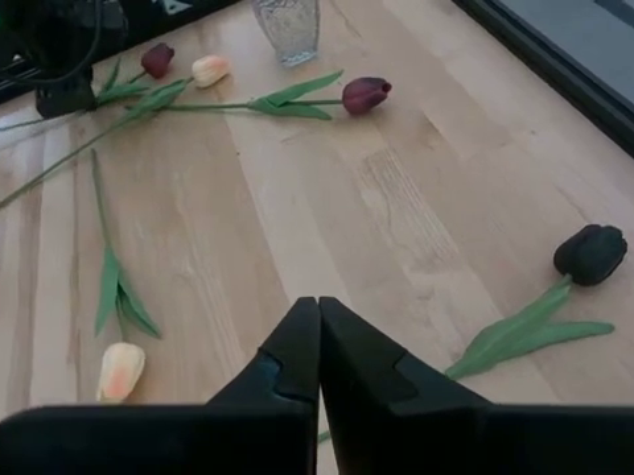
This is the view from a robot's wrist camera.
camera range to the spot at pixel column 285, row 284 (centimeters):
36
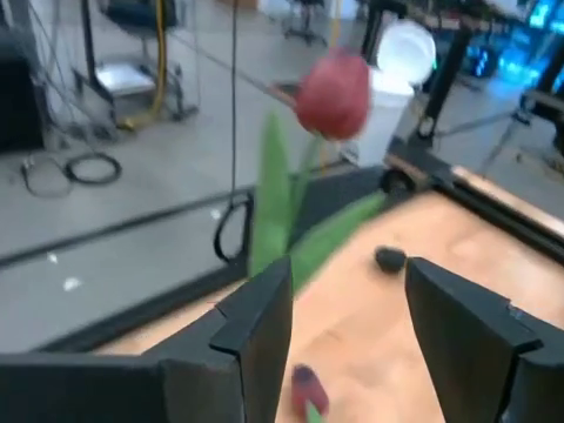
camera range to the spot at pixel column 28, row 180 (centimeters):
196
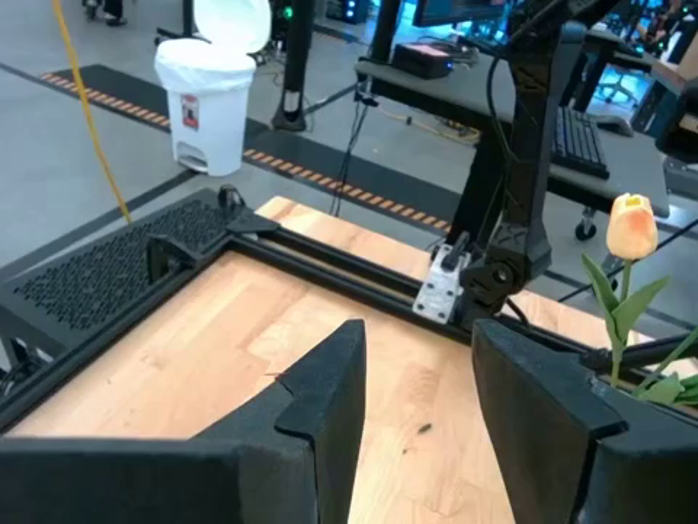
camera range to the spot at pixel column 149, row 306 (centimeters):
57
